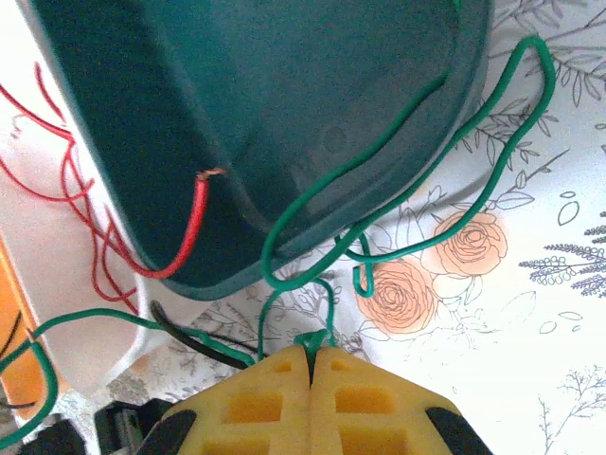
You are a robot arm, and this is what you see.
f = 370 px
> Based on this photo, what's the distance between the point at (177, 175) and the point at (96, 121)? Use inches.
My estimate is 1.8 inches.
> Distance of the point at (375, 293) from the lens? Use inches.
Roughly 6.8 inches from the viewpoint.
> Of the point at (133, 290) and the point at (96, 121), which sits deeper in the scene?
The point at (133, 290) is further.
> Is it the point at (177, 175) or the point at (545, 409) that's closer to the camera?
The point at (545, 409) is in front.
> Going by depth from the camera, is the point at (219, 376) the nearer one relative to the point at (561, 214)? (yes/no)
No.
